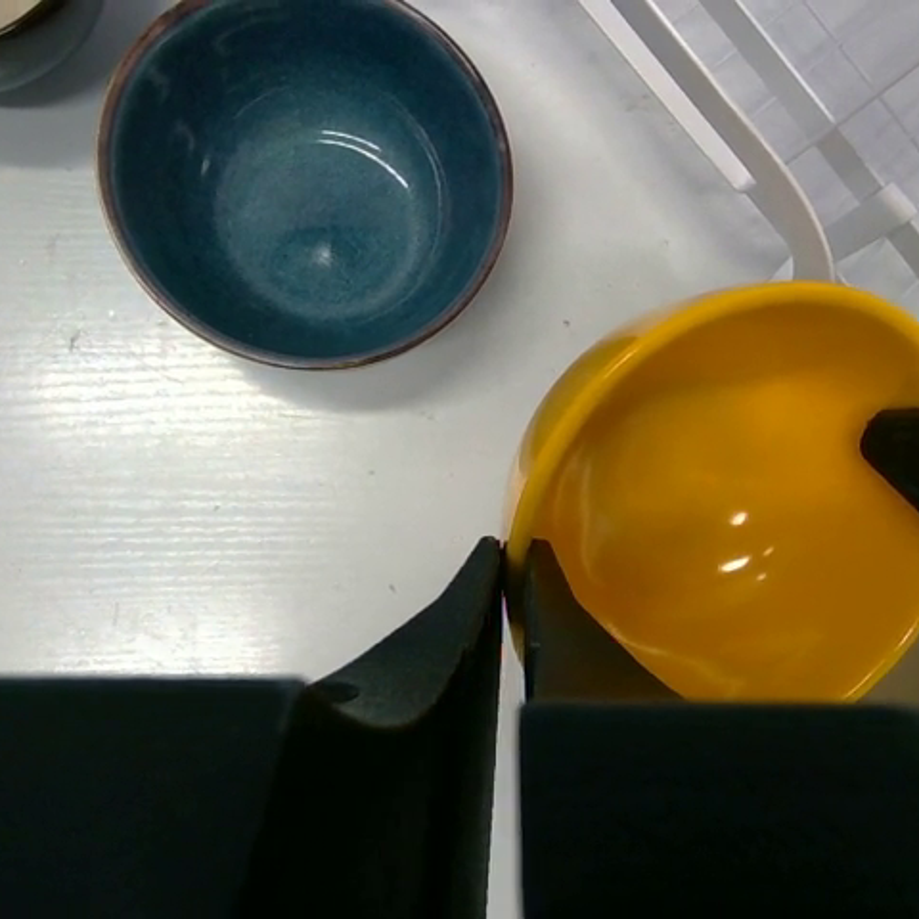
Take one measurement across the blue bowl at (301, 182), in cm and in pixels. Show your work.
Real size: about 13.7 cm
Edge pixels: (100, 184), (510, 184)
Size in pixels = 510 - 100 = 410 px
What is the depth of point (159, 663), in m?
0.304
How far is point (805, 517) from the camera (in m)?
0.196
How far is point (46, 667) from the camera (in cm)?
29.4
